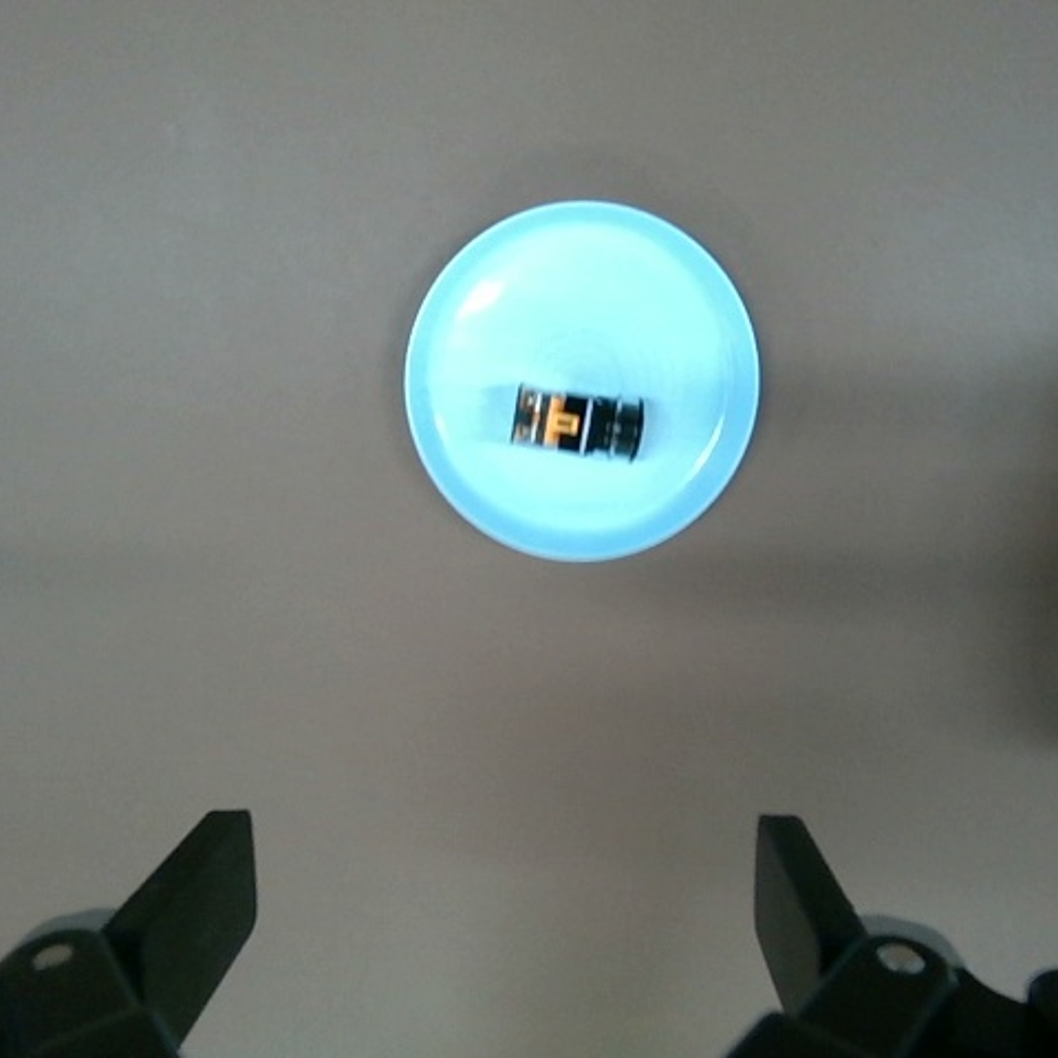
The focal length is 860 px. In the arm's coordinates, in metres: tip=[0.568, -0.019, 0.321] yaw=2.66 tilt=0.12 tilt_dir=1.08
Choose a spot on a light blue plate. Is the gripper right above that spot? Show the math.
Light blue plate: pixel (591, 298)
Where the gripper would land: (539, 530)
Gap right in the picture: about 0.031 m
Gap up in the picture: about 0.124 m
Picture right, in the arm's axes = (cos(yaw), sin(yaw)) = (cos(2.66), sin(2.66)) = (-0.886, 0.463)
Picture up, in the arm's axes = (-sin(yaw), cos(yaw)) = (-0.463, -0.886)
Move = gap right * picture right + gap up * picture up = 0.031 * (-0.886, 0.463) + 0.124 * (-0.463, -0.886) = (-0.085, -0.096) m
Target = tip + move = (0.568, -0.019) + (-0.085, -0.096) = (0.483, -0.115) m
Length of the move = sqrt((-0.085)^2 + (-0.096)^2) = 0.128 m
Lined up (within 0.02 m)? 0.128 >= 0.02, so no
